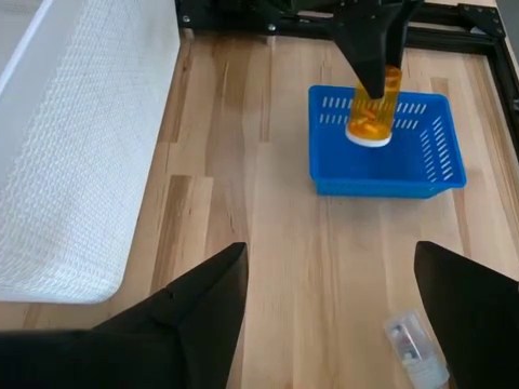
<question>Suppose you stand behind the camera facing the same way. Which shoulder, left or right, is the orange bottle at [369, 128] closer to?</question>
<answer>Right.</answer>
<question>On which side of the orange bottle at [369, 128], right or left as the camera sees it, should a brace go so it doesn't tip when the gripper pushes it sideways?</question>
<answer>Right.</answer>
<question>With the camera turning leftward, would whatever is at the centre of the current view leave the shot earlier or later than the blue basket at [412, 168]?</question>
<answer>Later.</answer>
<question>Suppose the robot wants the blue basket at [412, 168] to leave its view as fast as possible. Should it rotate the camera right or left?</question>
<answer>Left.</answer>
